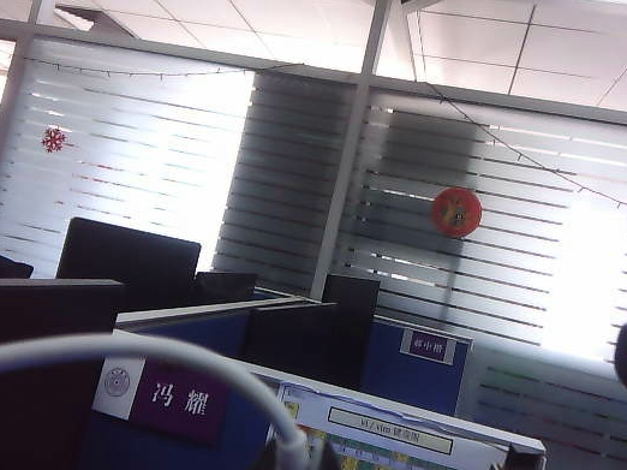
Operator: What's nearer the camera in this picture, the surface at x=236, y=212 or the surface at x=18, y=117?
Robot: The surface at x=236, y=212
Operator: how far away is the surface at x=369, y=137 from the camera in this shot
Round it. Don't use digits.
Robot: One hundred ninety-nine centimetres
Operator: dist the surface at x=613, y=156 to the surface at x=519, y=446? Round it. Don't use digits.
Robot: One hundred forty-eight centimetres
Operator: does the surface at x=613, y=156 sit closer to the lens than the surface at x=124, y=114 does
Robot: Yes
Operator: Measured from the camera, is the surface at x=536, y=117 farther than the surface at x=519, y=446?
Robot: Yes
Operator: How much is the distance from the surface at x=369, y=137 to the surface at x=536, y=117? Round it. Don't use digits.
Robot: Fifty-nine centimetres
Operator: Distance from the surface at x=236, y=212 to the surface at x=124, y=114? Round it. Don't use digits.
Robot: Sixty-six centimetres
